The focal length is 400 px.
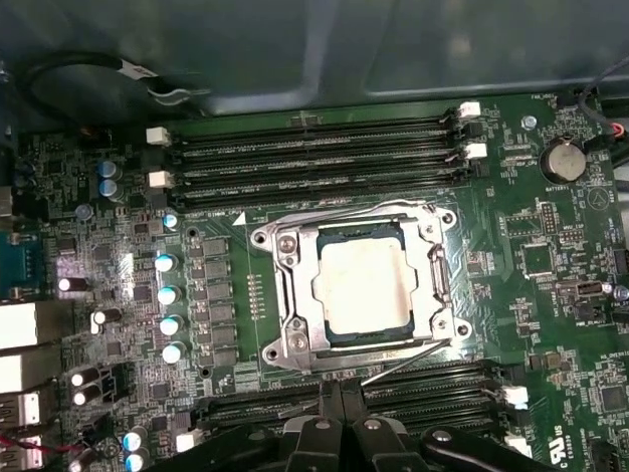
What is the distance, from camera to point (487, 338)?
0.651 ft

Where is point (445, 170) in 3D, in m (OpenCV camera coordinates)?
(0.067, -0.034, 0.204)

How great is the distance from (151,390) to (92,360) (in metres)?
0.03

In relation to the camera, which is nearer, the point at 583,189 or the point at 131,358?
the point at 131,358

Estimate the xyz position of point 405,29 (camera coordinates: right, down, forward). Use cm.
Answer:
(3.4, -7.8, 15.0)

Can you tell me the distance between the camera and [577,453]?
19.5 centimetres

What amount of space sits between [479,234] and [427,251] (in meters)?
0.03

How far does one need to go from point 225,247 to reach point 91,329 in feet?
0.24

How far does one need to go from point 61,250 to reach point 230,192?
84mm

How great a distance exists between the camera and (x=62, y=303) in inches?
7.05

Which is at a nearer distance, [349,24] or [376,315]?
[349,24]

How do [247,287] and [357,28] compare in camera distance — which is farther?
[247,287]

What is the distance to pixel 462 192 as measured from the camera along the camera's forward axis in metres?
0.21

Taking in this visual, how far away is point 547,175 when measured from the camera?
0.21 metres

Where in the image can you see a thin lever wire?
(407,363)

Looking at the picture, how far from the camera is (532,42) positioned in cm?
16.8

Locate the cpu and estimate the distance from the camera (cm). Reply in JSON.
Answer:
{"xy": [365, 287], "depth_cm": 18.9}

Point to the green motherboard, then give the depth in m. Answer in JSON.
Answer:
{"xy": [559, 327], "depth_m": 0.202}

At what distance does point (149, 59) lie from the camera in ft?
0.51

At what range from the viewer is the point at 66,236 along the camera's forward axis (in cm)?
19.0
